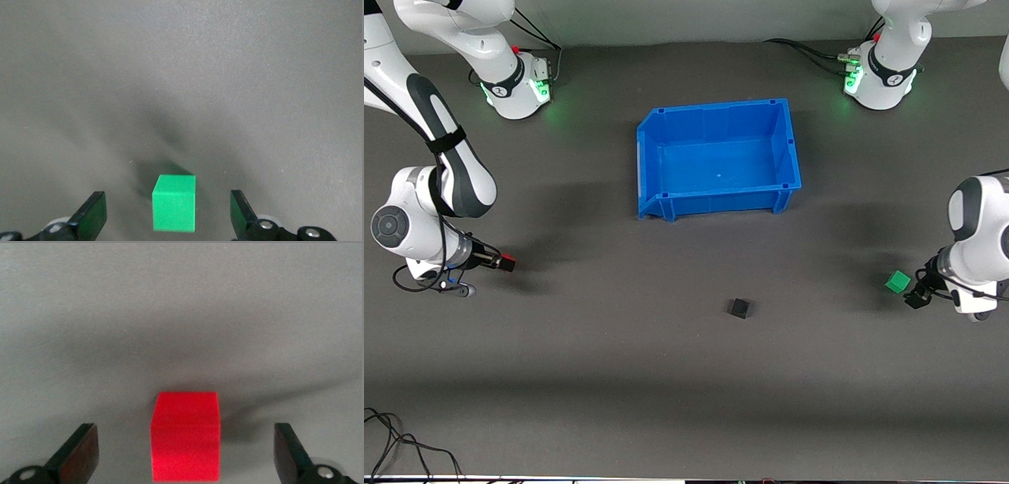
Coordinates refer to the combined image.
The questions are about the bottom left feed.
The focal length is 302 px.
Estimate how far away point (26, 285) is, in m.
0.163
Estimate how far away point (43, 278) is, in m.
0.162
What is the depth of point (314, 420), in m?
0.187
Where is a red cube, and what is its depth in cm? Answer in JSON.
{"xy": [186, 436], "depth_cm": 14.2}
